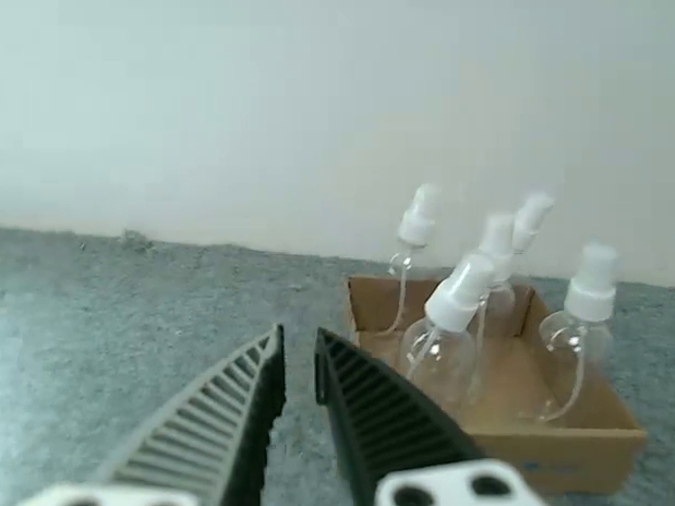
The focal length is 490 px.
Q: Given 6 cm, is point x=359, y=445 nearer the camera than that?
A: no
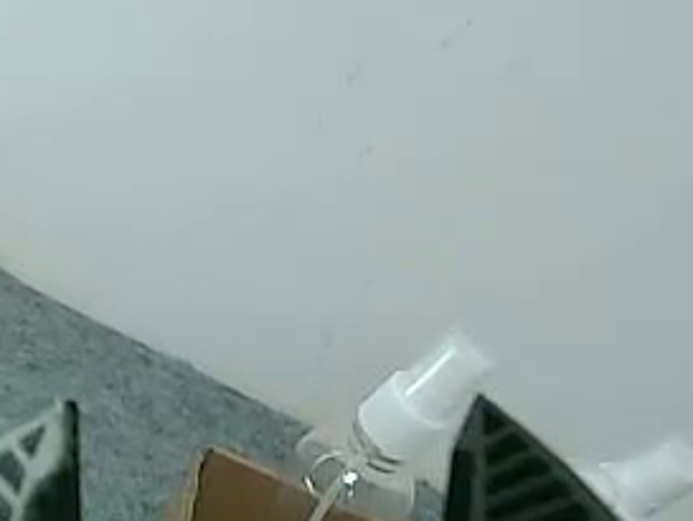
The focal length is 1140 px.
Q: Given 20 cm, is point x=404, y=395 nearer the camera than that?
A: no
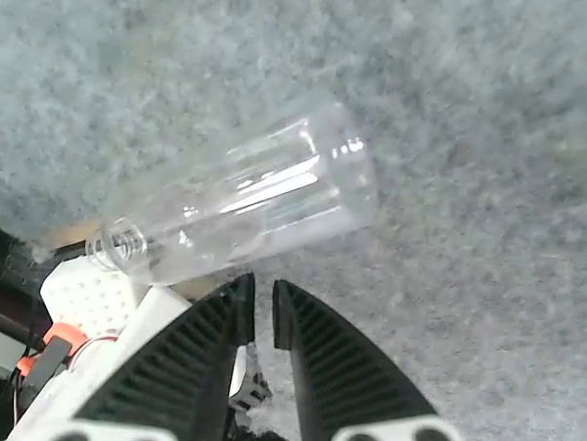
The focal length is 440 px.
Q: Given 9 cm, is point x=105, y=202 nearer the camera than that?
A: no
